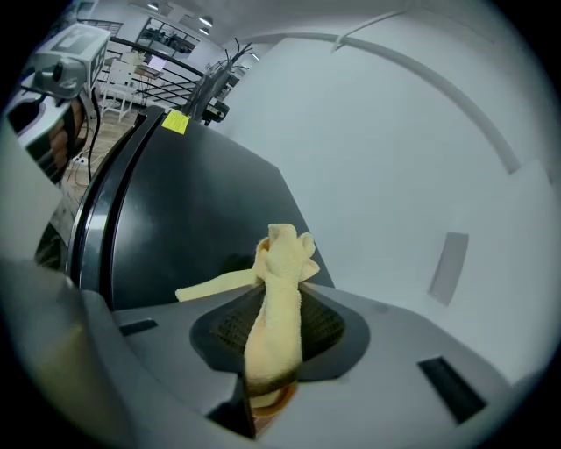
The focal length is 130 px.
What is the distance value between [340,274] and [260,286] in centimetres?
52.1

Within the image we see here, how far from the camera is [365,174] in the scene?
47.5 cm

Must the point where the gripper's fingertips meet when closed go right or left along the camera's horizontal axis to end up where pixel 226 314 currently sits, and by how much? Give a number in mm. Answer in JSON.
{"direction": "left", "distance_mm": 24}

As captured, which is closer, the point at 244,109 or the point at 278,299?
the point at 278,299

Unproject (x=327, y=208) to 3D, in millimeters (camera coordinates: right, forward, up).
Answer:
(202, 567, 54)

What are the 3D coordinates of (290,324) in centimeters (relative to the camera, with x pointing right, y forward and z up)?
(0.7, 8.5, -8.0)

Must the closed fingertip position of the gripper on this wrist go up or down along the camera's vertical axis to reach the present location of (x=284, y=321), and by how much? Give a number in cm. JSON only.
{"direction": "down", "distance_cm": 2.4}

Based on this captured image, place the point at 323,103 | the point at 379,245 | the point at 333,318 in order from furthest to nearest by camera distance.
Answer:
the point at 323,103 > the point at 379,245 > the point at 333,318

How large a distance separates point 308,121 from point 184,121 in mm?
650

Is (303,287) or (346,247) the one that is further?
(346,247)

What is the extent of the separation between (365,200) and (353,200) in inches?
1.81

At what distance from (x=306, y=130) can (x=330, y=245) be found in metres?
0.609

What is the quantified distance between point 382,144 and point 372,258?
47.1 cm

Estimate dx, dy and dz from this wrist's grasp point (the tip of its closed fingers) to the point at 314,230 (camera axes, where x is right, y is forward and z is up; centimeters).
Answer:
(15.6, 49.1, 0.8)

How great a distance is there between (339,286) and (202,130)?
696 millimetres

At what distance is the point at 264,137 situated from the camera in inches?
31.74

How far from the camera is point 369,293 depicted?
0.435 meters

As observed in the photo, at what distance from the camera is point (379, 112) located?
418 mm

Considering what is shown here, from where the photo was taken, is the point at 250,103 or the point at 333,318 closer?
the point at 333,318

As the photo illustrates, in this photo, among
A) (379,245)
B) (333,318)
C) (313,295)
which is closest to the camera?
(333,318)

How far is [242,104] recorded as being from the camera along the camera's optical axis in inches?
39.52

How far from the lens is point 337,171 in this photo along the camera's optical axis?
21.49 inches

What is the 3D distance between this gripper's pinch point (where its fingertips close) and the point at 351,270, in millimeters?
506

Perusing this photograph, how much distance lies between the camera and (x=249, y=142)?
88.9 cm

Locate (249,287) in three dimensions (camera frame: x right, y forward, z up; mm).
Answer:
(-26, 97, -53)

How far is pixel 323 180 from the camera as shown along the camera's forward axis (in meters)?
0.582

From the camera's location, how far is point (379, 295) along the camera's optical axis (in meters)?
0.410
